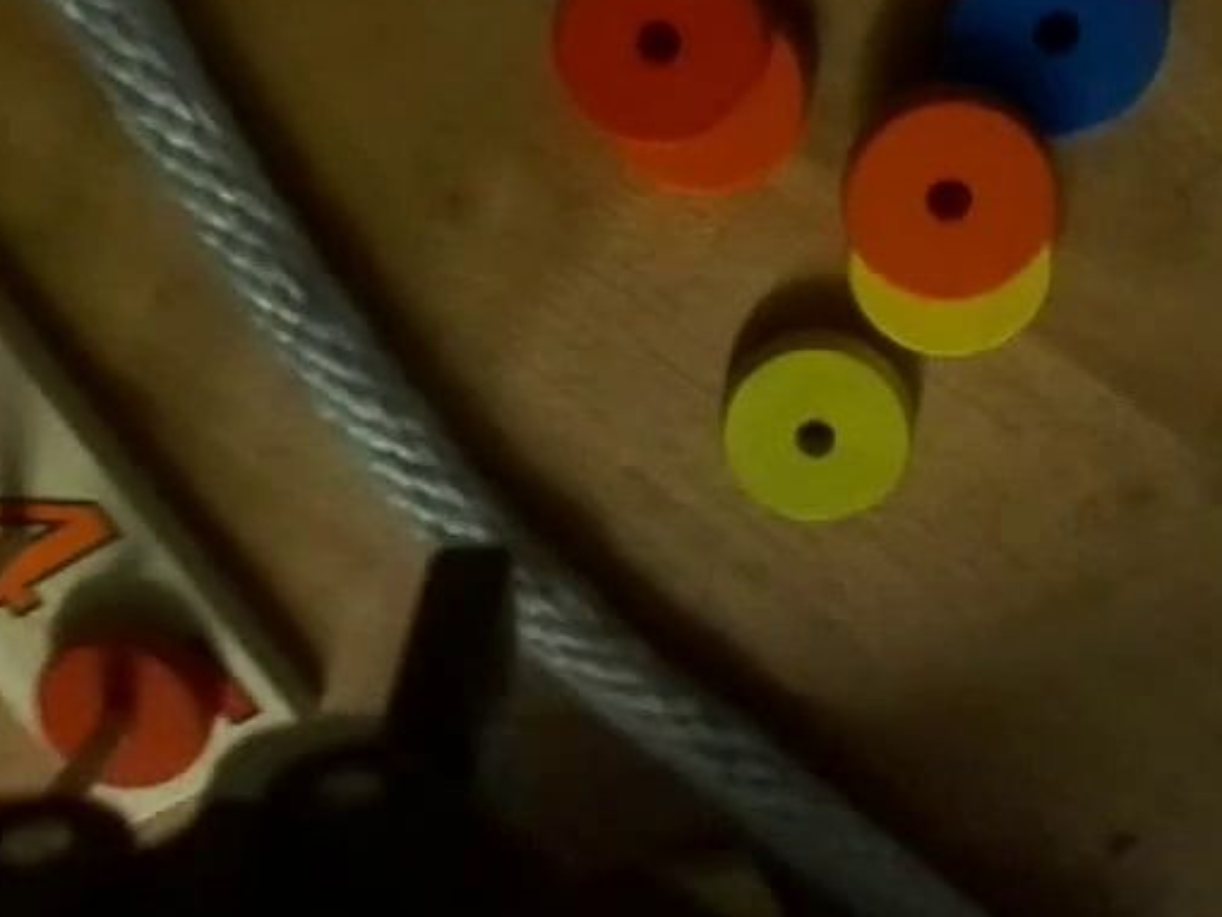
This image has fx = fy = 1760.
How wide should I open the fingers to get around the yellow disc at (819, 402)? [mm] 34 millimeters
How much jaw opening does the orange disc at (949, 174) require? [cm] 3.6 centimeters
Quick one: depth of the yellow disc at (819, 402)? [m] 0.329 meters
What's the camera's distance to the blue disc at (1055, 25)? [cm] 30.4 centimeters
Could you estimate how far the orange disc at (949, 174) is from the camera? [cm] 30.0 centimeters
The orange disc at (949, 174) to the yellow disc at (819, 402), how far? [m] 0.052 meters
